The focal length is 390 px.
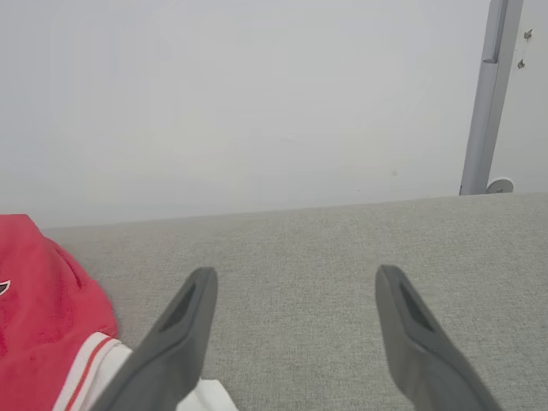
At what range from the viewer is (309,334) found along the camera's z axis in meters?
0.273

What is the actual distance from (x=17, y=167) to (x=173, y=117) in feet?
0.821

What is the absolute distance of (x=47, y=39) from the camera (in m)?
0.503

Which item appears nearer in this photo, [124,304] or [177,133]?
[124,304]

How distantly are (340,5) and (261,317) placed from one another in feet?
1.291

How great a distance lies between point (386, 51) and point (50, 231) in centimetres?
47.1

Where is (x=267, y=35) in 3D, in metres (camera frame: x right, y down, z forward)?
(-0.007, -0.216, 0.503)

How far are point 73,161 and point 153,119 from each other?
0.458ft

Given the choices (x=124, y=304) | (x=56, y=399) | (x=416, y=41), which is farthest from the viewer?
(x=416, y=41)

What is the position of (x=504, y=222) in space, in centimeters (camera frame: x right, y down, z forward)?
(22.0, 1.6, 36.6)

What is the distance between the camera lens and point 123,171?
0.596 m

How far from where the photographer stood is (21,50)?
20.03 inches

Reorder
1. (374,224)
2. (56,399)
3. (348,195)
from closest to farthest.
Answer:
(56,399)
(374,224)
(348,195)

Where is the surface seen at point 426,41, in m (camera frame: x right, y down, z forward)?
(0.198, -0.212, 0.504)

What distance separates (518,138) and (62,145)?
710 mm

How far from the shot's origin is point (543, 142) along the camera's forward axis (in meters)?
0.639

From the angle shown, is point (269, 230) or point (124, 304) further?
point (269, 230)

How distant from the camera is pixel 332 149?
57.8 cm

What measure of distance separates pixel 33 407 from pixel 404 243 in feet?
0.978

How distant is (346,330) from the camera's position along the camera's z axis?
0.273m

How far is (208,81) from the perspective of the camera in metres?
0.531

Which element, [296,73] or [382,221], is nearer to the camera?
[382,221]

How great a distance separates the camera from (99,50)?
0.510m
